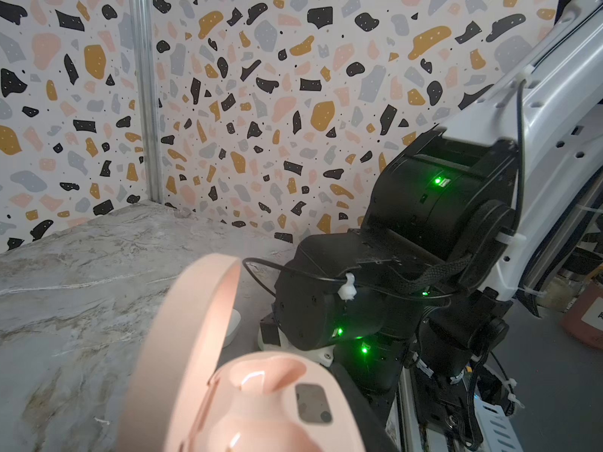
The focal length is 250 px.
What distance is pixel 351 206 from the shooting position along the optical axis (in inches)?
27.03

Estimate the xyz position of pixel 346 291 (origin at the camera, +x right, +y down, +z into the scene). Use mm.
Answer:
(24, 35, 143)

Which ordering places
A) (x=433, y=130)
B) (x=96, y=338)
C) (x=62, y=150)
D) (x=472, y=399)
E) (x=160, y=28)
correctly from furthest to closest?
(x=160, y=28) > (x=62, y=150) > (x=472, y=399) > (x=96, y=338) > (x=433, y=130)

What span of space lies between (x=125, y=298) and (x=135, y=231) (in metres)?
0.23

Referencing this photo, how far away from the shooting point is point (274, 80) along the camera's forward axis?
63.3 centimetres

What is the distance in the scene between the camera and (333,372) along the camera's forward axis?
0.263ft

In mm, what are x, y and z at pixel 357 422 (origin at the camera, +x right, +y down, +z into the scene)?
(14, 46, 63)

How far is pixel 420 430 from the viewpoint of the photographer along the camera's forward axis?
0.31m

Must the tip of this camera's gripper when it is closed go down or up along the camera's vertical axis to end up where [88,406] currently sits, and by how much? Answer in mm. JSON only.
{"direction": "down", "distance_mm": 129}

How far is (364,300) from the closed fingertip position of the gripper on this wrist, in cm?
8.2

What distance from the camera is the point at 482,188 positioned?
0.548ft

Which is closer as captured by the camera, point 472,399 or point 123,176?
point 472,399

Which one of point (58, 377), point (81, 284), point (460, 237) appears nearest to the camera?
point (460, 237)

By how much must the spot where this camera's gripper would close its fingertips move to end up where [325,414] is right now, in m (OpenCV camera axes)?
(0.017, -0.012, -0.030)

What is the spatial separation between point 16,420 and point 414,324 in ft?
1.28

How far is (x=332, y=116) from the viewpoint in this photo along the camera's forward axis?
633mm

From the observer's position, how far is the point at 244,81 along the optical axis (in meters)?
0.65

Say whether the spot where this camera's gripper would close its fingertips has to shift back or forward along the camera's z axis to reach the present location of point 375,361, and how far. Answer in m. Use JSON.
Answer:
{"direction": "forward", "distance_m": 0.118}

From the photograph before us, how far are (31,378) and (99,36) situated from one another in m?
0.65

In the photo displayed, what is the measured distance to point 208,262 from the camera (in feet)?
0.23

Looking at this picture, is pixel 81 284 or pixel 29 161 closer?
pixel 81 284

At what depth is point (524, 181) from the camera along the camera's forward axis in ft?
0.59

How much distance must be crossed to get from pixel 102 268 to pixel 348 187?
1.873ft

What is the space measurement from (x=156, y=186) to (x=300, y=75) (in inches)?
21.01

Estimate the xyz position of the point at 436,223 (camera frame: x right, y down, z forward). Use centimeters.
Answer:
(8.6, -0.1, 17.6)

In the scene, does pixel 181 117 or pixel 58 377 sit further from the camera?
pixel 181 117

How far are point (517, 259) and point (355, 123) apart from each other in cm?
42.7
